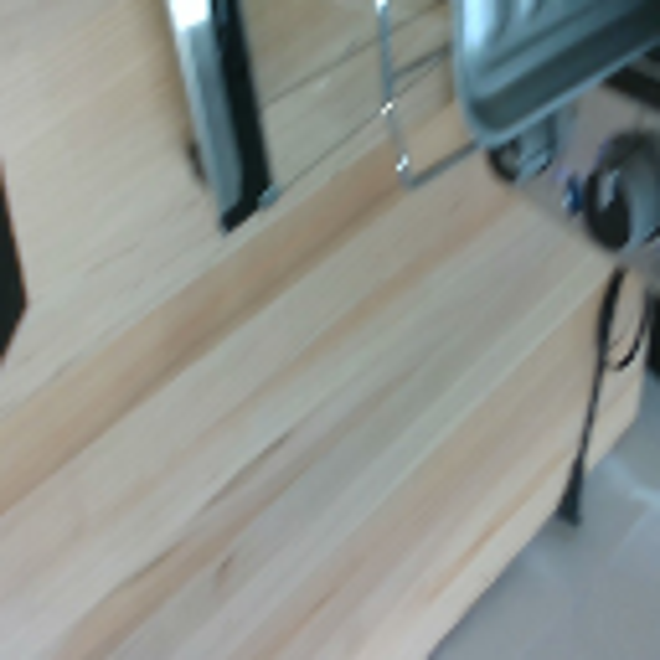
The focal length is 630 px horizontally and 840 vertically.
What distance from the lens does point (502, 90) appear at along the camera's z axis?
0.880 ft

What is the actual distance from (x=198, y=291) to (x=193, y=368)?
0.036m

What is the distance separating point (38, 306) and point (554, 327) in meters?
0.423

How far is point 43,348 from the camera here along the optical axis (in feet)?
0.989

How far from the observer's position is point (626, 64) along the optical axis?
306mm

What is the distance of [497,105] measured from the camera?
0.266 meters

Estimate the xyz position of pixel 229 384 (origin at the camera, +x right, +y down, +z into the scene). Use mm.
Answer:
(-59, 25, 372)

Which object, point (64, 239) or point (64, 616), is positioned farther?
point (64, 616)

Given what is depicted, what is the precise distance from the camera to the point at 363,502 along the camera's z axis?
48.6 centimetres

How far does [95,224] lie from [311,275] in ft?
0.425

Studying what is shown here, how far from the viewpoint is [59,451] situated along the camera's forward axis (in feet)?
1.064

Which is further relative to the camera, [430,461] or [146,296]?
[430,461]

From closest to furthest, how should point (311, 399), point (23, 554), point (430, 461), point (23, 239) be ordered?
point (23, 239) → point (23, 554) → point (311, 399) → point (430, 461)

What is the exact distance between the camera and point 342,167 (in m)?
0.366

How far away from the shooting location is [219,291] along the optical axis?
0.346 meters

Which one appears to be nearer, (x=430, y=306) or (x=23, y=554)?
(x=23, y=554)

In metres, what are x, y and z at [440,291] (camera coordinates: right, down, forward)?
(0.078, -0.020, 0.454)

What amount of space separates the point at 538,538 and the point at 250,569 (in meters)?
0.389

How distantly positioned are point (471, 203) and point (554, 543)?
0.382 m

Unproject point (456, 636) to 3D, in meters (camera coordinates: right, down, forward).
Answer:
(0.129, 0.239, 0.662)

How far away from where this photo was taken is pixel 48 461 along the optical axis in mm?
323

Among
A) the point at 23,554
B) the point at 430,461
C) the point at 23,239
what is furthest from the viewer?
the point at 430,461

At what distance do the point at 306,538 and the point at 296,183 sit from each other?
207mm
